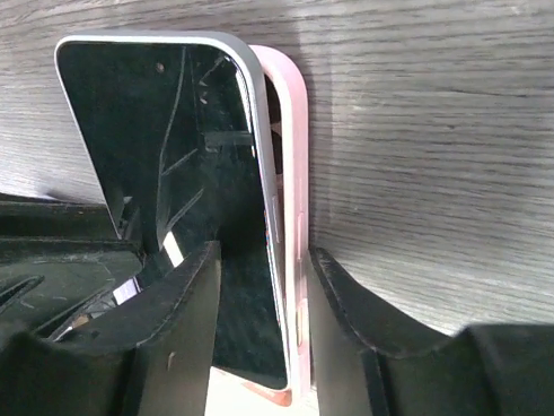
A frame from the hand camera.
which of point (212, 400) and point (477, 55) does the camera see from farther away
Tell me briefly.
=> Comparing how far point (212, 400) and point (477, 55) are from the camera, the farther is point (212, 400).
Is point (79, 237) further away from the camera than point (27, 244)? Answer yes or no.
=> Yes.
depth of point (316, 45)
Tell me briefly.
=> The camera is separated from point (316, 45) by 0.118 m.
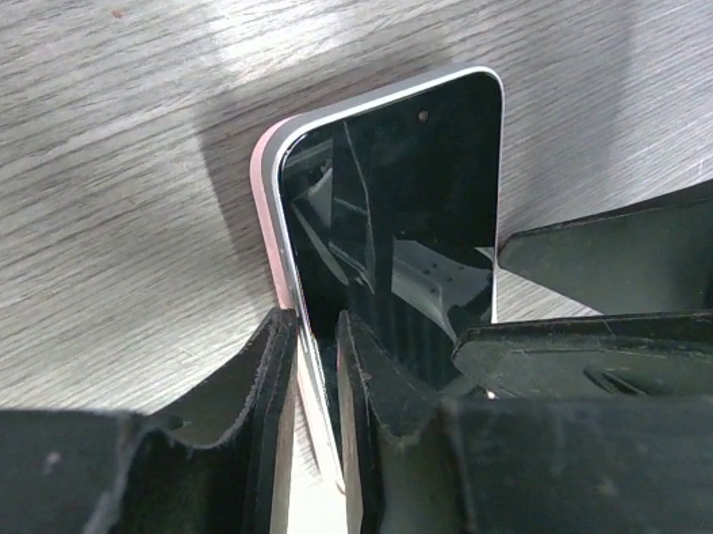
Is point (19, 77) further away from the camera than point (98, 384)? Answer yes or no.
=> No.
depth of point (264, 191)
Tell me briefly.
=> The camera is separated from point (264, 191) by 0.128 m.
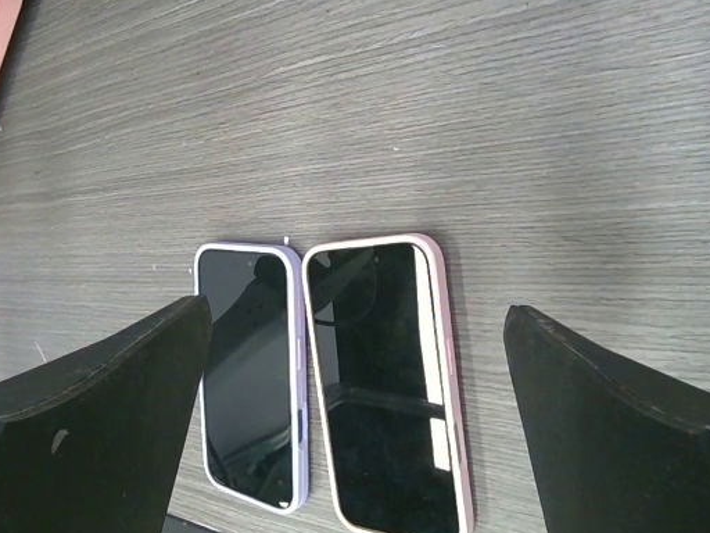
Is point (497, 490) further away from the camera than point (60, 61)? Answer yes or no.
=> No.
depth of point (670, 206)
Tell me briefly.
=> The camera is separated from point (670, 206) by 0.199 m.
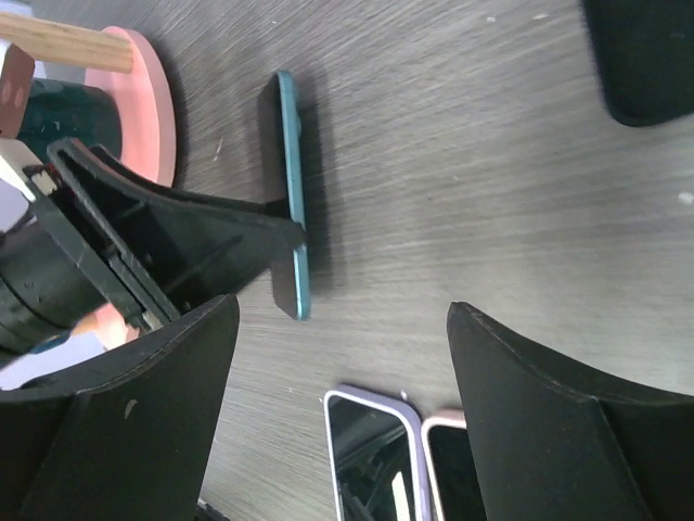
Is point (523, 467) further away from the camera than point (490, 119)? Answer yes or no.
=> No.
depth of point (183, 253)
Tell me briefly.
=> The camera is separated from point (183, 253) by 0.211 m.
